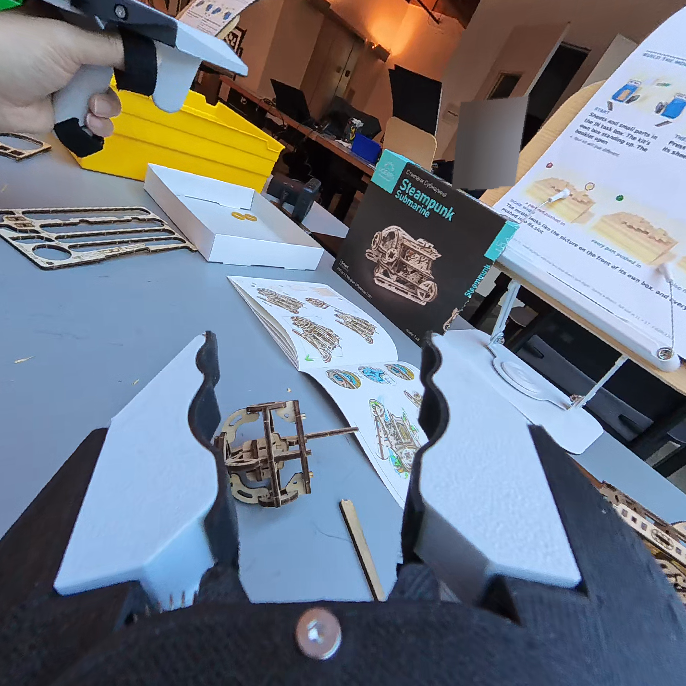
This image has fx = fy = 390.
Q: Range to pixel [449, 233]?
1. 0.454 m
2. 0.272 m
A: 1
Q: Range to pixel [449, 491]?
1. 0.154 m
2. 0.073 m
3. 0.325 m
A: 2
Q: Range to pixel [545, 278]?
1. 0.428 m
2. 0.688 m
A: 1
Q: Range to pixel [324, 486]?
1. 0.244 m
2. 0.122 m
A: 1
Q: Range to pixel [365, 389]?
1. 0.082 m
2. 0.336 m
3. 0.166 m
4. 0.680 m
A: 2
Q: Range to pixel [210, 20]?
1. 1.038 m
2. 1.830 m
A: 1
